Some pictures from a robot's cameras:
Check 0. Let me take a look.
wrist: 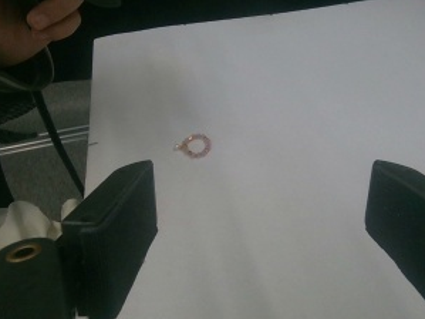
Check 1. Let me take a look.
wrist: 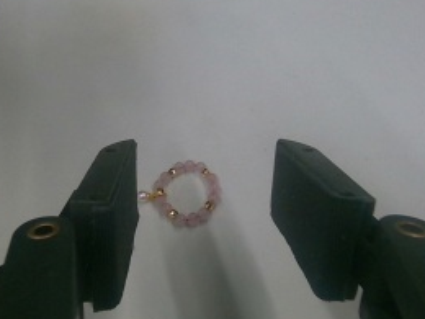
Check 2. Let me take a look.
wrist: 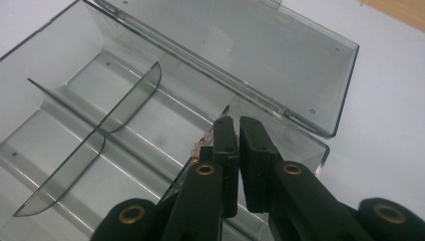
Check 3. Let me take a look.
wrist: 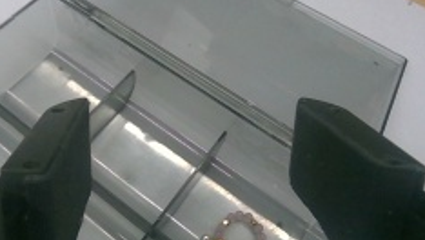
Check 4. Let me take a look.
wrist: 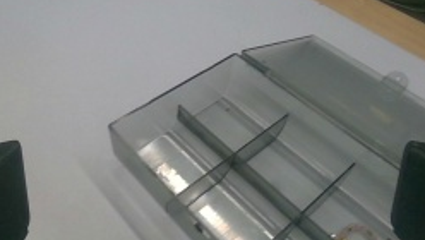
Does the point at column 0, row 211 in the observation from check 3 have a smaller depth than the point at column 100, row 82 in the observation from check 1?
yes
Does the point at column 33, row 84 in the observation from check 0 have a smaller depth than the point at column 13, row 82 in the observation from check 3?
no
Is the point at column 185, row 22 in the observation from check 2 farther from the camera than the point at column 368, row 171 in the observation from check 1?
yes
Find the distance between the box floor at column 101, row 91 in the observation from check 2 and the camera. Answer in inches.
6.6 inches
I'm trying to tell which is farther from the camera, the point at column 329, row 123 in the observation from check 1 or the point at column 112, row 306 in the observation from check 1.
the point at column 329, row 123 in the observation from check 1
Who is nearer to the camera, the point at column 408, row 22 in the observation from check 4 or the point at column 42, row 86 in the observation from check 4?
the point at column 42, row 86 in the observation from check 4
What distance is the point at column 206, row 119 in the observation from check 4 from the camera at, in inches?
12.3 inches
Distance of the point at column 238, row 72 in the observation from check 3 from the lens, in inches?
9.7 inches
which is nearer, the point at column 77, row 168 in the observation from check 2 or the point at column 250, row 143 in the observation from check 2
the point at column 250, row 143 in the observation from check 2
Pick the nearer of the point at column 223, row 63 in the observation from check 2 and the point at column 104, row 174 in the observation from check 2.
the point at column 104, row 174 in the observation from check 2
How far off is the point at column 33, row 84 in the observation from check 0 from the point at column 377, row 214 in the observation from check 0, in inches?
12.0 inches
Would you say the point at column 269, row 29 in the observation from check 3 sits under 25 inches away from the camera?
yes
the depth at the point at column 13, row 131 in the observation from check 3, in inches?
8.0 inches
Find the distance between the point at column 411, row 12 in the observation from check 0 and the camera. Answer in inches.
17.6 inches
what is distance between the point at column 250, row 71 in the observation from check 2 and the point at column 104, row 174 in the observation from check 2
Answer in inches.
5.3 inches
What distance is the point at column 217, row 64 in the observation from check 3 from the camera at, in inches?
9.7 inches
